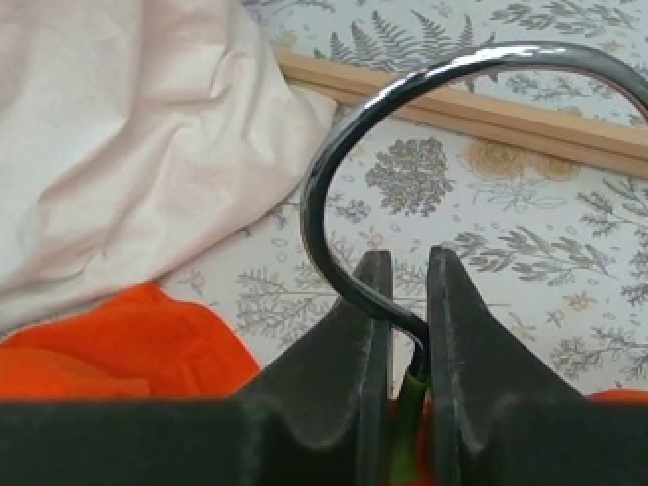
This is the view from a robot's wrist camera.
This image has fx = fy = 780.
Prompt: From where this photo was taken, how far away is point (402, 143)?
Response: 53 cm

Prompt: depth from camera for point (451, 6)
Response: 58 cm

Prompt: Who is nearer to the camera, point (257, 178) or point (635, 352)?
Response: point (635, 352)

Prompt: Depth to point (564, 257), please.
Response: 47 cm

